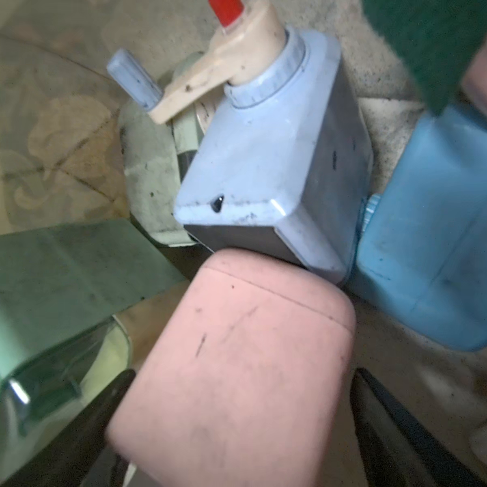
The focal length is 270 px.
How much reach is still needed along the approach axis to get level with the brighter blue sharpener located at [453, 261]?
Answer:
About 19 millimeters
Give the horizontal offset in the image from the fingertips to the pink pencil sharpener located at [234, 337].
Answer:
4 millimeters to the left
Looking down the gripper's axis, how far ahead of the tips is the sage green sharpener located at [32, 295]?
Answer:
About 6 millimeters
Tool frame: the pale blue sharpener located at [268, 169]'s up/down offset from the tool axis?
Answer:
69 millimeters up
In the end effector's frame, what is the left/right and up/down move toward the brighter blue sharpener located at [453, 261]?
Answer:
70 millimeters to the right and 39 millimeters up
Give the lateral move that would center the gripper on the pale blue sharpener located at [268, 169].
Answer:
5 millimeters to the right
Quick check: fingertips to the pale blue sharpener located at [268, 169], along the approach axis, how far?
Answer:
About 20 millimeters
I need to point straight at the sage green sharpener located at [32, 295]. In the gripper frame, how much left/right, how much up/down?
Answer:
68 millimeters to the left and 34 millimeters up
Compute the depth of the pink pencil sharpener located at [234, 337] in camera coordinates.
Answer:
About 72 millimeters
